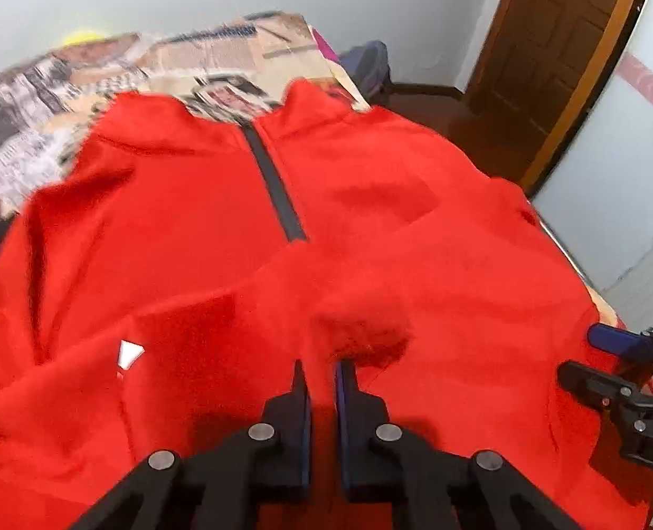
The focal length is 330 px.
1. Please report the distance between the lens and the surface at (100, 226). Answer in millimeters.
184 millimeters
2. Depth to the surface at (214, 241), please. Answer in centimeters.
17.9 centimeters
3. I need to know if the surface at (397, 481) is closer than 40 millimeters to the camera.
No
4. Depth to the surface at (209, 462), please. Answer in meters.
0.064 meters
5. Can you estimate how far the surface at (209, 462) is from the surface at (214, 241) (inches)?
5.3 inches
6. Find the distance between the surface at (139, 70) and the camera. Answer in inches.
15.8 inches
